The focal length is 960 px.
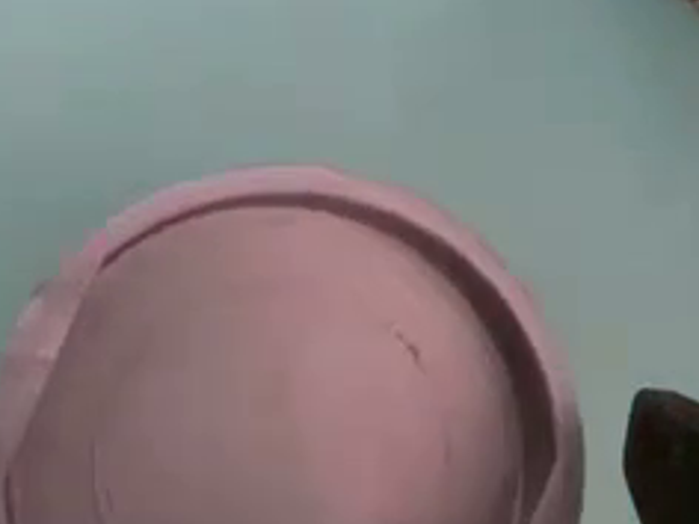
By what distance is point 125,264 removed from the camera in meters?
0.103

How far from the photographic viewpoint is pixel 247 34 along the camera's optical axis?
17.4cm

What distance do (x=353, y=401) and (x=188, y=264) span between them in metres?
0.024

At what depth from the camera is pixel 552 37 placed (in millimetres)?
186

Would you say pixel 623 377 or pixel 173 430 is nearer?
pixel 173 430

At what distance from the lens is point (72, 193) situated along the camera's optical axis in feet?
0.537

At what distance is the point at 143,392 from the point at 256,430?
13mm

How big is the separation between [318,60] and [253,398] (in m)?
0.088

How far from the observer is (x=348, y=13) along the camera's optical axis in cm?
17.8

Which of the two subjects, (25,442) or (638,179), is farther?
(638,179)

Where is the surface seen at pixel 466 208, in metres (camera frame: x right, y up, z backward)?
(0.021, 0.010, -0.178)

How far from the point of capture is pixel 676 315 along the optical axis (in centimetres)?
18.3

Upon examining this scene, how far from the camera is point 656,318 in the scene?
0.182 metres

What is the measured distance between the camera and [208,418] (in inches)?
4.10

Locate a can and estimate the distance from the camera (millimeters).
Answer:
(279,466), 105 millimeters

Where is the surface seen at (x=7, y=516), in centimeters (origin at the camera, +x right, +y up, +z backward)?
(-3.5, -2.6, -9.5)

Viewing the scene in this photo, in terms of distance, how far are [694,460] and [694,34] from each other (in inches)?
4.62
